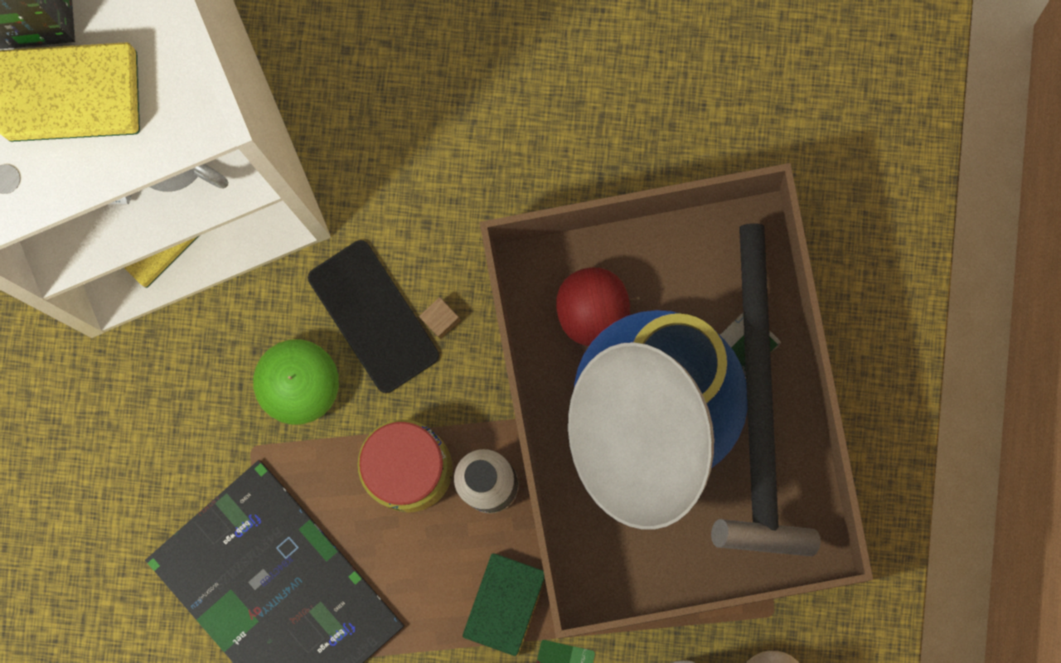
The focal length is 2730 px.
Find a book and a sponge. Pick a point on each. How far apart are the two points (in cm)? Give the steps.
Book: pixel (271, 580), depth ≈ 266.7 cm
Sponge: pixel (504, 604), depth ≈ 263.8 cm
Offset across the image ≈ 22.9 cm
Depth offset = 266.7 - 263.8 = 2.9 cm
Straight-line distance = √(offset across the image² + depth offset²) = √(22.9² + 2.9²) = 23.1 cm
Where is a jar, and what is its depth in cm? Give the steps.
Location: (404, 466)
Edge pixels: (365, 439), (444, 492)
Span in the image = √((444 - 365)² + (492 - 439)²) = 95 px
Physical span ≈ 9.2 cm
Distance = focal length × physical span / span in the image = 2730 × 9.2 / 95 = 264.4 cm
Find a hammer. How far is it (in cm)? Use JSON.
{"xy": [760, 420], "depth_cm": 259.7}
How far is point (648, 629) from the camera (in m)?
2.658
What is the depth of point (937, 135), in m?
2.699
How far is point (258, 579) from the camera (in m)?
2.667
